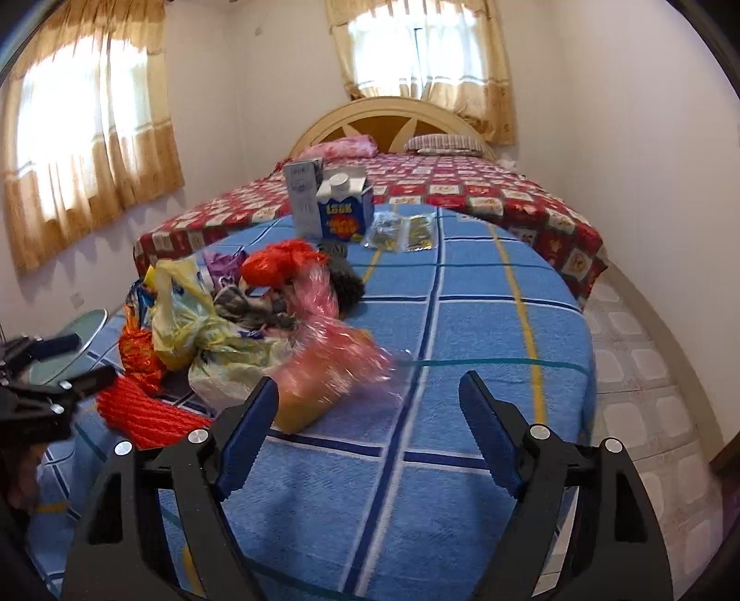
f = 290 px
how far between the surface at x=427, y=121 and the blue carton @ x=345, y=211 Approximately 230.1 centimeters.
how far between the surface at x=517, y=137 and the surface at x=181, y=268 Approximately 274.7 centimeters.
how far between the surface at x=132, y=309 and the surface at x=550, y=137 Approximately 289.6 centimeters.
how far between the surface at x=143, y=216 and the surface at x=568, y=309 Approximately 242.8 centimeters.
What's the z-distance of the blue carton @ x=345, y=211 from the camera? About 41.0 centimeters from the camera.
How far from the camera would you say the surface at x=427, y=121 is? About 209.7 centimeters from the camera.
